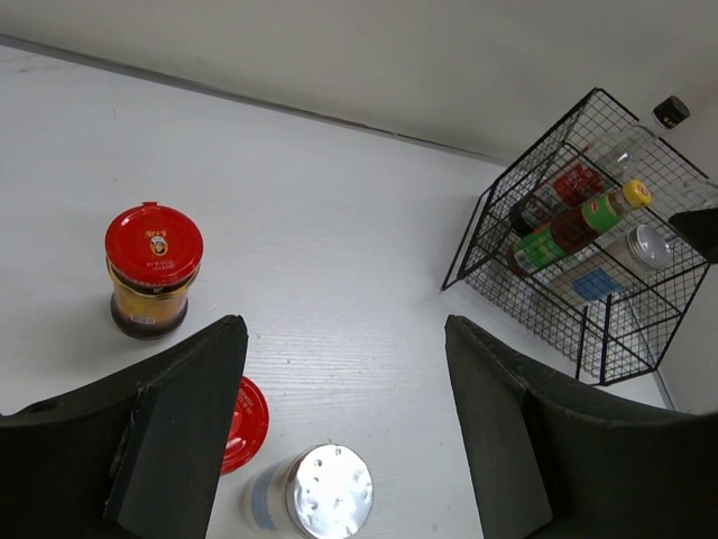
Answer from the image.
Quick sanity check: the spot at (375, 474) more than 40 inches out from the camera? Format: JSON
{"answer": false}

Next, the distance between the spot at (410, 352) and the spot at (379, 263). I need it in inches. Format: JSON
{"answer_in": 4.7}

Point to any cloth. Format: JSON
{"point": null}

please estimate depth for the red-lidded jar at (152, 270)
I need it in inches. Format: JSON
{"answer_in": 12.0}

